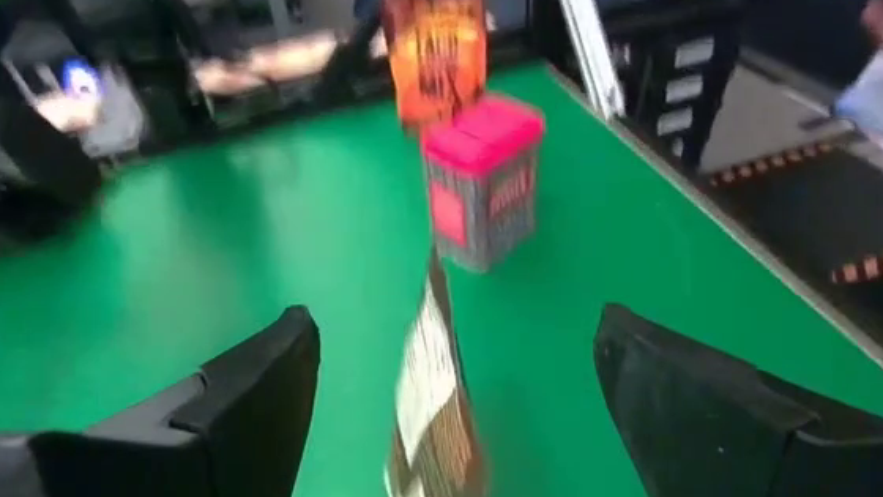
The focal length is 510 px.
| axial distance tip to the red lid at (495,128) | 193 mm |
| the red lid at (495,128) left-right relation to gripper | Right |
